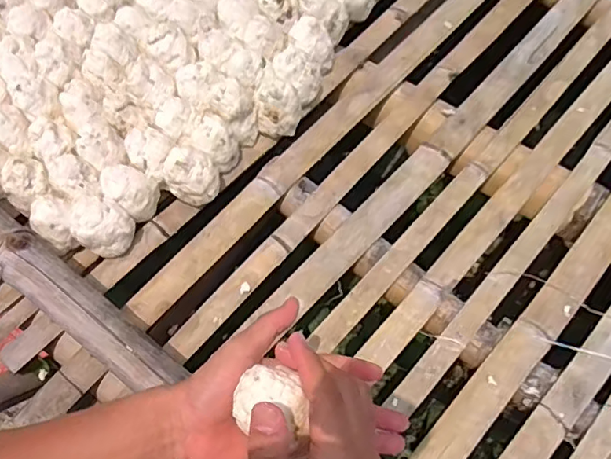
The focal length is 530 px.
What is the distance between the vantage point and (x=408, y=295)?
703 mm

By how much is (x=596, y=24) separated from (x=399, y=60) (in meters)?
0.316

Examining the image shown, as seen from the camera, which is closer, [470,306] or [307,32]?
[470,306]

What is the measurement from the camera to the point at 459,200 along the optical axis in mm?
787

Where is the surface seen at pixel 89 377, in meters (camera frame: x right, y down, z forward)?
(-0.255, 0.175, 0.579)

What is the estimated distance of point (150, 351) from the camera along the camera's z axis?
525mm

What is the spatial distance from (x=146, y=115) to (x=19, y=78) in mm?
173

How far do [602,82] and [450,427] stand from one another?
0.586m

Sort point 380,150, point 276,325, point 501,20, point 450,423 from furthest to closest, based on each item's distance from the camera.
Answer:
point 501,20, point 380,150, point 450,423, point 276,325

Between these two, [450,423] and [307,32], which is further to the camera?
[307,32]

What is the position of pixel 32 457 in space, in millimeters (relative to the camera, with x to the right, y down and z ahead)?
(-191, 160, 327)

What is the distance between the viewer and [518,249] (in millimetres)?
776

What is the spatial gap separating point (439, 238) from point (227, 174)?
291 mm

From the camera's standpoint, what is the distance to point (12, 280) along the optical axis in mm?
534

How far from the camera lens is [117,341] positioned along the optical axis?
0.515 meters

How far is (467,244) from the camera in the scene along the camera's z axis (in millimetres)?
747

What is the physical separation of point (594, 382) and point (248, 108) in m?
0.537

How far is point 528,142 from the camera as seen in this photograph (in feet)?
2.824

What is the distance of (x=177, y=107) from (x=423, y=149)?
1.144 feet

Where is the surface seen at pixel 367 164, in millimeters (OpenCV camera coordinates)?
(75, -83, 790)

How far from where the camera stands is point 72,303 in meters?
0.524

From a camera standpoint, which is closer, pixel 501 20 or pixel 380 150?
pixel 380 150

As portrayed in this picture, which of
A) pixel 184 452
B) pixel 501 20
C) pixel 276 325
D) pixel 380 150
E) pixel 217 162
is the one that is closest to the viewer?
pixel 184 452
